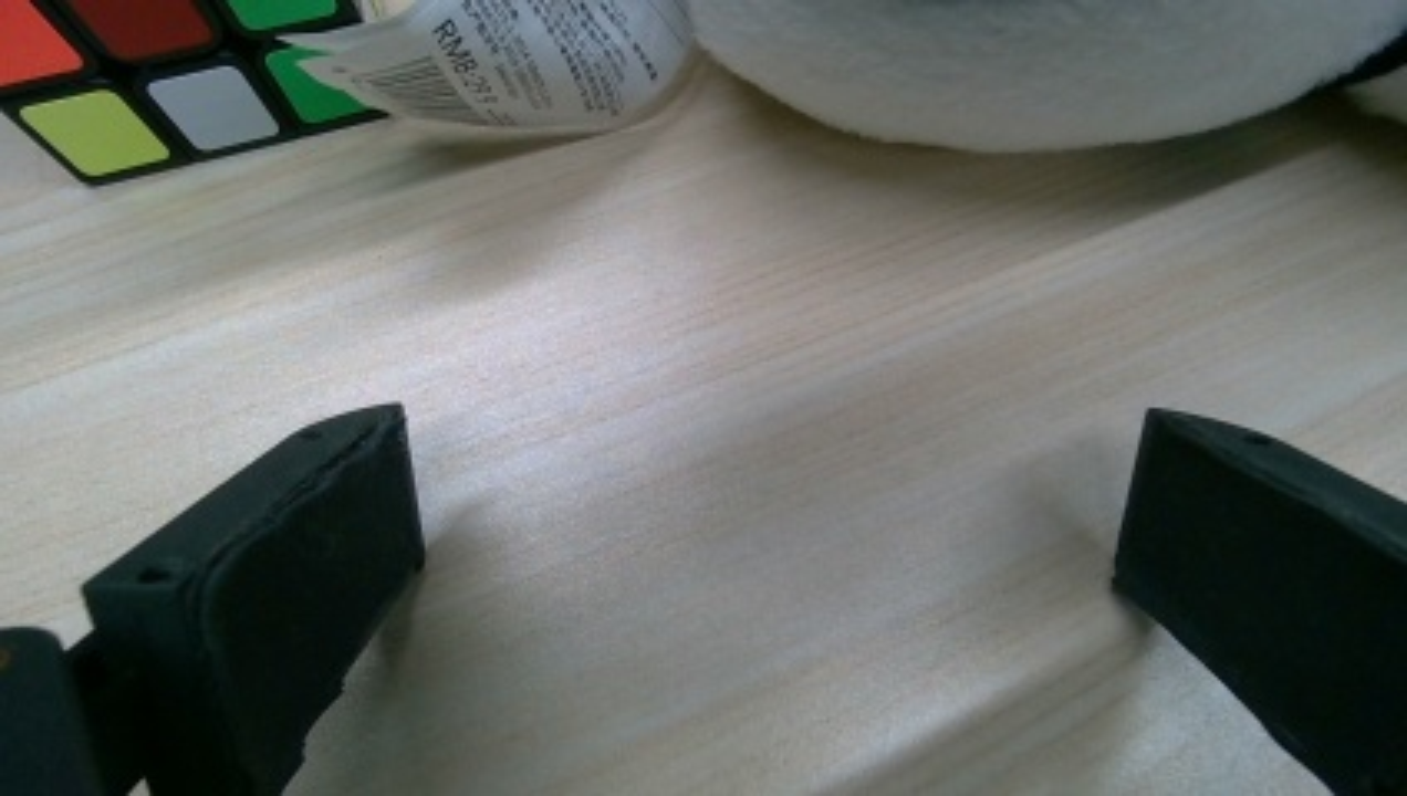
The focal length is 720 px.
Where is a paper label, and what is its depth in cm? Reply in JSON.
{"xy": [549, 64], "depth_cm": 11.0}
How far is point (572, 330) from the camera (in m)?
0.113
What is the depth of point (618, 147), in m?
0.131
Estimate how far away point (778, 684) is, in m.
0.090
